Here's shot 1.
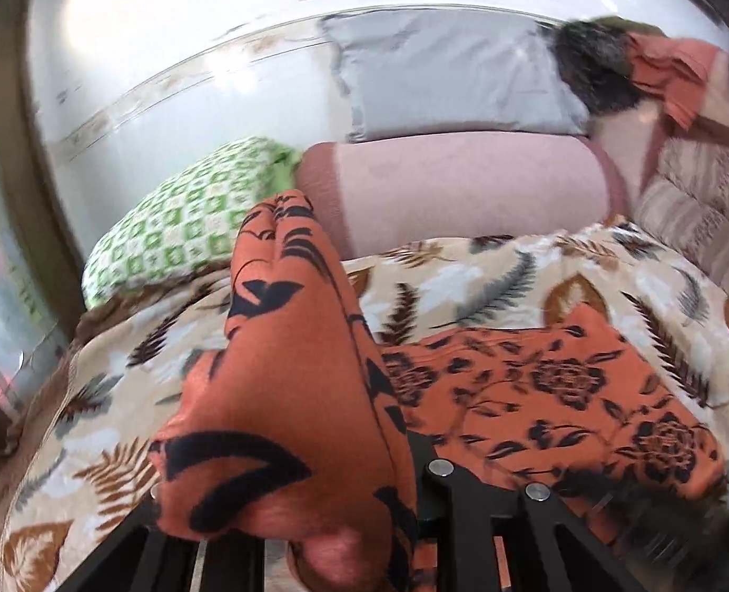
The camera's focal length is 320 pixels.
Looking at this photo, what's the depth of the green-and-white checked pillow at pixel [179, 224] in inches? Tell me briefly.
20.5 in or so.
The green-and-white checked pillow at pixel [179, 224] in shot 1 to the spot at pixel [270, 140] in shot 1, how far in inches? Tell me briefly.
Around 13.5 in.
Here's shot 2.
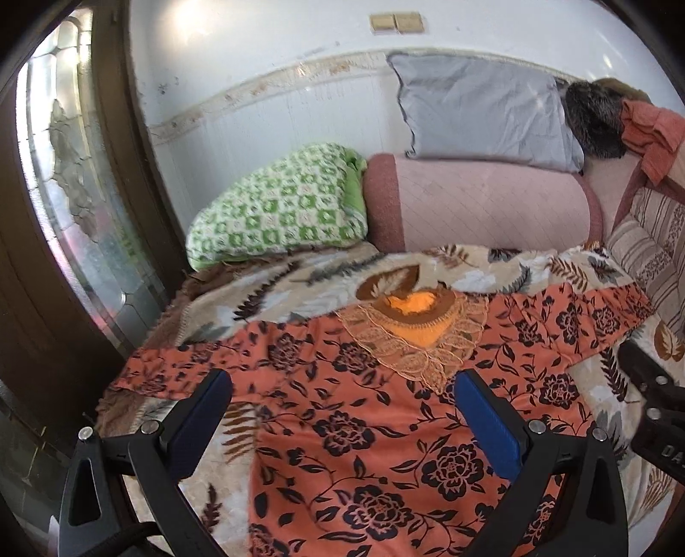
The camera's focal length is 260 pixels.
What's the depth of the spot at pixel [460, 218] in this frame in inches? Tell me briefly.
Maybe 23.9 in.
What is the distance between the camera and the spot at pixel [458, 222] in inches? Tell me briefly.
24.1 in from the camera.
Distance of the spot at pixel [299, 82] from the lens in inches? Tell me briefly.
26.5 in from the camera.
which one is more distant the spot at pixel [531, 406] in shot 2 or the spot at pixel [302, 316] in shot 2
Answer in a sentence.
I think the spot at pixel [302, 316] in shot 2.
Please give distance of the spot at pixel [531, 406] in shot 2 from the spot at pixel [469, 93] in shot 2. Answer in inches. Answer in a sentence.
It's about 31.1 in.
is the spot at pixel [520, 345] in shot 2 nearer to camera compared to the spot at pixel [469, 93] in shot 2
Yes.
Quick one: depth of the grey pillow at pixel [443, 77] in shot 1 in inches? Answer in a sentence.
The camera is 23.9 in from the grey pillow at pixel [443, 77] in shot 1.
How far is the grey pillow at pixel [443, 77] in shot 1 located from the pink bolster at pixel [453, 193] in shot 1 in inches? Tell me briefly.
Close to 12.1 in.
